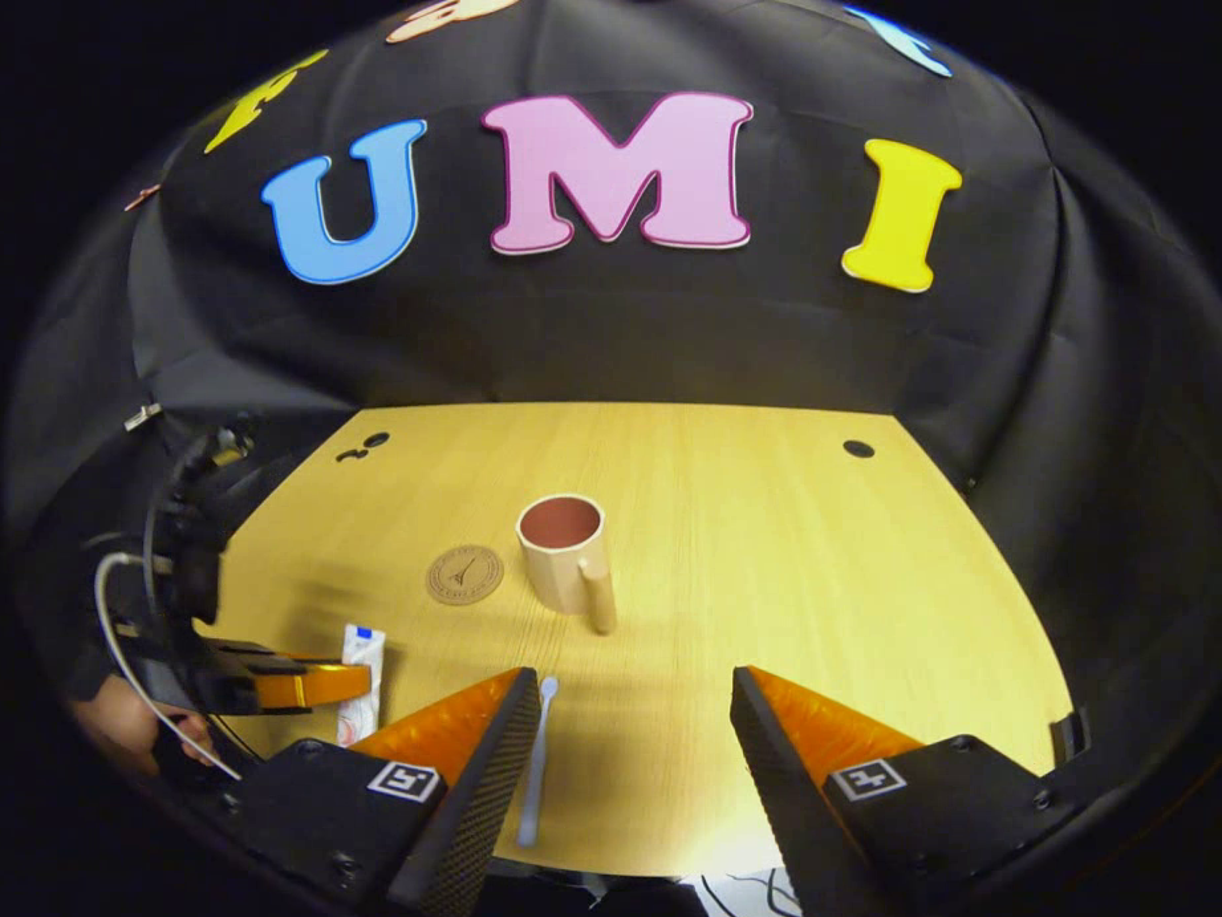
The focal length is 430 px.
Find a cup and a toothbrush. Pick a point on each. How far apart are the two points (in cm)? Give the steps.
Cup: at (561, 522), depth: about 37.4 cm
Toothbrush: at (551, 681), depth: about 30.3 cm
Difference in the image plane: about 14.0 cm
Depth difference = 37.4 - 30.3 = 7.1 cm
Distance = sqrt(difference in the image plane^2 + depth difference^2) = sqrt(14.0^2 + 7.1^2) = 15.7 cm
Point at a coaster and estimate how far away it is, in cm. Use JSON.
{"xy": [462, 579], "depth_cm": 39.7}
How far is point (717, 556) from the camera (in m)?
0.41
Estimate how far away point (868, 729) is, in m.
0.08
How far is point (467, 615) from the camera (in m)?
0.36
